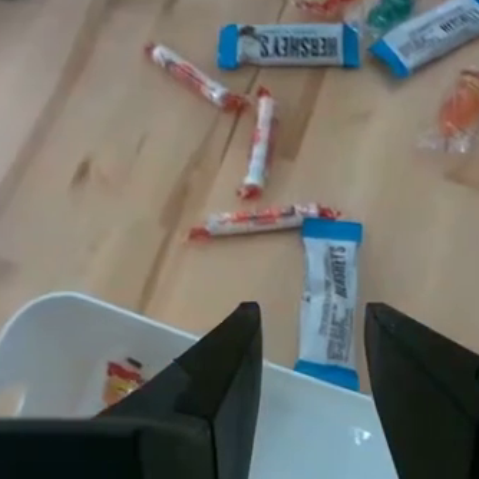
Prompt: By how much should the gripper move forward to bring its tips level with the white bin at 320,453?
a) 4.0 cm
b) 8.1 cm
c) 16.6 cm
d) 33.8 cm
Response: b

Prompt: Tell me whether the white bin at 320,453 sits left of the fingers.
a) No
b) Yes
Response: a

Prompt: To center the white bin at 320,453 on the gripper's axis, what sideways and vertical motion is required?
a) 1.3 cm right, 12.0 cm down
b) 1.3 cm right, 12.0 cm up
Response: a

